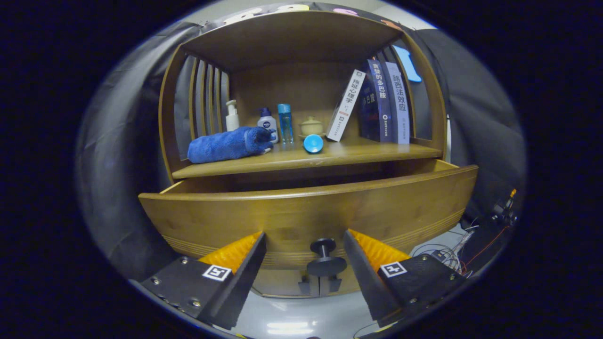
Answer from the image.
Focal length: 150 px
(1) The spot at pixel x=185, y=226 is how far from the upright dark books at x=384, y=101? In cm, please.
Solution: 47.2
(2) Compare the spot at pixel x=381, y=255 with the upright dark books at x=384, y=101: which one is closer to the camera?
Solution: spot at pixel x=381, y=255
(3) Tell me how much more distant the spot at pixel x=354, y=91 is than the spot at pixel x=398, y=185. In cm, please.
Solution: 20.5
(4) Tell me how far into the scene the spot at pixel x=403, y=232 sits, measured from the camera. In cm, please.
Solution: 14.8
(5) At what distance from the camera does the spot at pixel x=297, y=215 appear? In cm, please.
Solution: 13.5
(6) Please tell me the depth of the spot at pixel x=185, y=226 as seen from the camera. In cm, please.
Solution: 14.1
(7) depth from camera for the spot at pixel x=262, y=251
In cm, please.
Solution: 12.2
